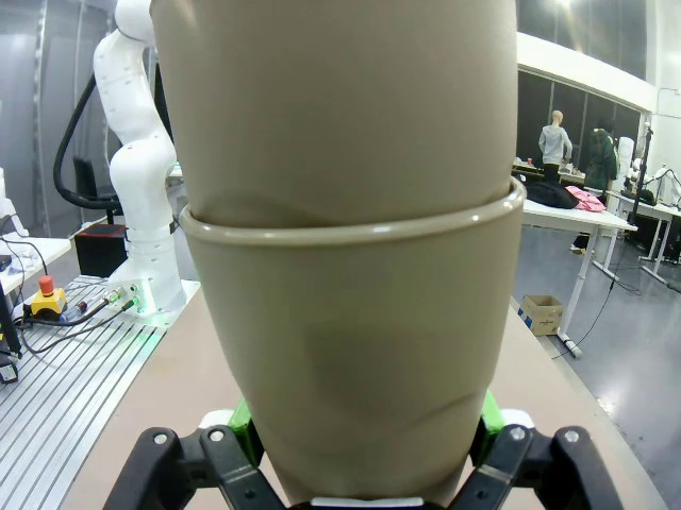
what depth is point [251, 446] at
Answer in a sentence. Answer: It's 100 mm away.
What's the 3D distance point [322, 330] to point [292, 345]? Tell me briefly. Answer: Estimated: 8 mm.
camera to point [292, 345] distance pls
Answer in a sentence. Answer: I'd say 71 mm.
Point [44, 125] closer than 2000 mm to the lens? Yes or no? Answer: No
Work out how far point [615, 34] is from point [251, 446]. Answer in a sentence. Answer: I'd say 7355 mm.
